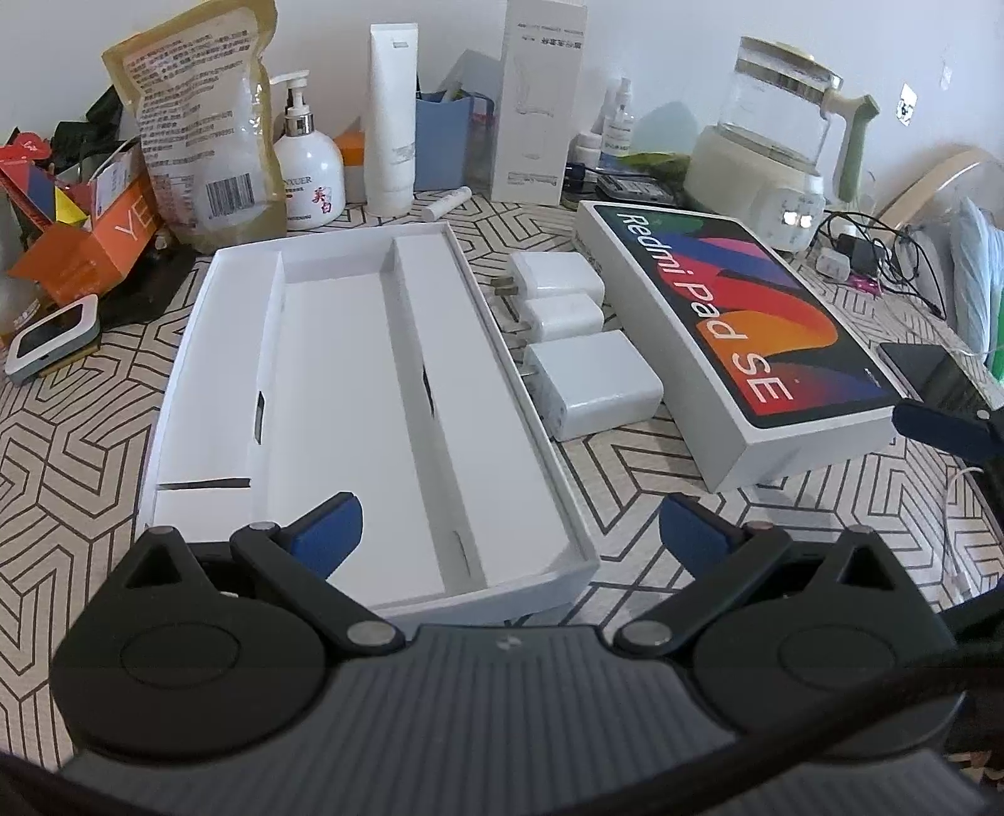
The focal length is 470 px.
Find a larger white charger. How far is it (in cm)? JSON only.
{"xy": [590, 383], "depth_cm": 23.3}
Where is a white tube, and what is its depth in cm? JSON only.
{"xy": [388, 154], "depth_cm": 36.3}
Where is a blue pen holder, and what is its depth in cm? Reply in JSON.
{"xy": [440, 123], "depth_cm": 40.5}
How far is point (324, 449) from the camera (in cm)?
21.6
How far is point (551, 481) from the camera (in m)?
0.184
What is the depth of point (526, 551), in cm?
16.0
